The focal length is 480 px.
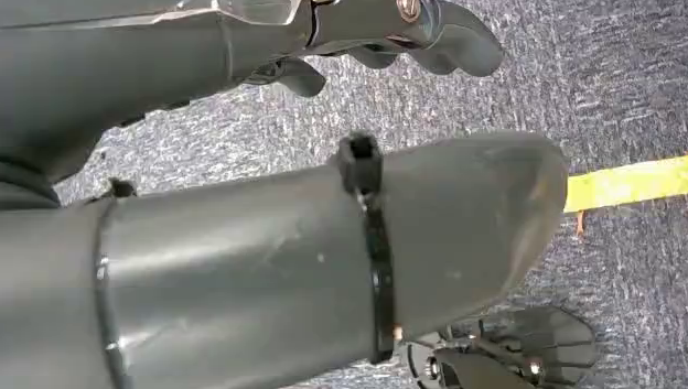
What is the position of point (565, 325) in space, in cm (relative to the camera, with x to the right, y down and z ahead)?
(26.7, 15.8, 56.3)

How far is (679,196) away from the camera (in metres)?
0.520

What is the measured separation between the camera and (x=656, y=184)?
533mm

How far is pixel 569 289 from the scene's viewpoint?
568 millimetres

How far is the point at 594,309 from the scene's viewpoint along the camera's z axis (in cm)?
55.3

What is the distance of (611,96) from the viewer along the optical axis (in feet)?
1.851

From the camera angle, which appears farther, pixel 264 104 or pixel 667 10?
pixel 264 104

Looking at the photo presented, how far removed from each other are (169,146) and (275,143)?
244 mm

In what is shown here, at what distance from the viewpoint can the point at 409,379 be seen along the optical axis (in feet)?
2.153

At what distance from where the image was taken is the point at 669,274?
518 millimetres

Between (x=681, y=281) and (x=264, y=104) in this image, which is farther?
(x=264, y=104)

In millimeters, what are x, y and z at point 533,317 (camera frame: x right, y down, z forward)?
(234, 153, 581)

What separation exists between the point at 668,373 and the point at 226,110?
2.458 ft

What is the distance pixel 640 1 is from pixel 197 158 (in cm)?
72.2

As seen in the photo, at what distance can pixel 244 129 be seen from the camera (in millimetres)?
834

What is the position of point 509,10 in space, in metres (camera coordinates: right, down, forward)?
(0.227, -0.252, 0.635)

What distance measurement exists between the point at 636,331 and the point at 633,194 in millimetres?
158

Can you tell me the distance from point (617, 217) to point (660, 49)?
0.685 feet

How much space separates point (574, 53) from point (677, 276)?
294mm

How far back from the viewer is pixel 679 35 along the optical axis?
1.752ft
